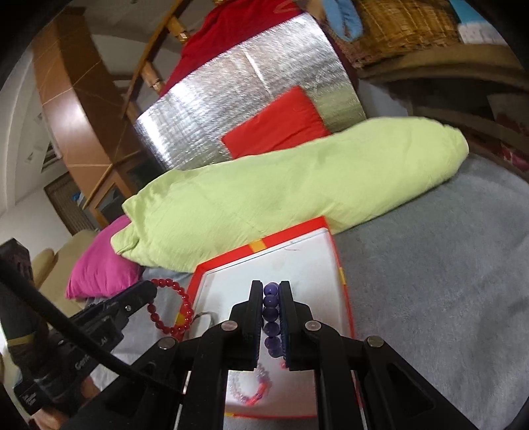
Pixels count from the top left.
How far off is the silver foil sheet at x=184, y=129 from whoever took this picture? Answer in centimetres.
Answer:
81.6 cm from the camera.
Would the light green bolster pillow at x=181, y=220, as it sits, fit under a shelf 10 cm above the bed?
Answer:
no
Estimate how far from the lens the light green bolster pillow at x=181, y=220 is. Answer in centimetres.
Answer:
Depth: 37.8 cm.
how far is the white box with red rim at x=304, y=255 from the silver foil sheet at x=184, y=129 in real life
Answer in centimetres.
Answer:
It's about 86.3 cm.
